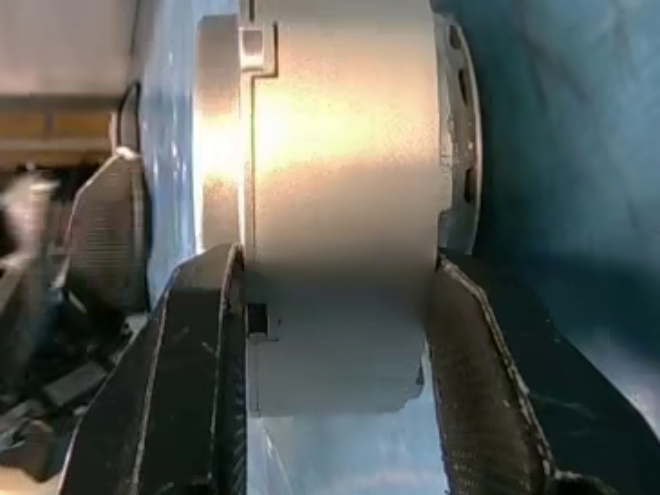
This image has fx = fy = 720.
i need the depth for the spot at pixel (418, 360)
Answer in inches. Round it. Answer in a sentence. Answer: In this image, the depth of the spot at pixel (418, 360) is roughly 4 in.
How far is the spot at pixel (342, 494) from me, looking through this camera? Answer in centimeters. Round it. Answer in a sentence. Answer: The distance between the lens and the spot at pixel (342, 494) is 19 cm.
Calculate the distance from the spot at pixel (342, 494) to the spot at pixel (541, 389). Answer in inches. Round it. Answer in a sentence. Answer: Between the spot at pixel (342, 494) and the spot at pixel (541, 389), the distance is 5 in.
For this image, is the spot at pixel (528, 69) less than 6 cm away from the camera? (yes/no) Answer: No
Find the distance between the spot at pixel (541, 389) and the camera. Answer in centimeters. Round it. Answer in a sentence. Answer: From the lens, the spot at pixel (541, 389) is about 7 cm away.
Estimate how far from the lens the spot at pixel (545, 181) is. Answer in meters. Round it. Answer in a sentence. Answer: The z-distance from the camera to the spot at pixel (545, 181) is 0.11 m.
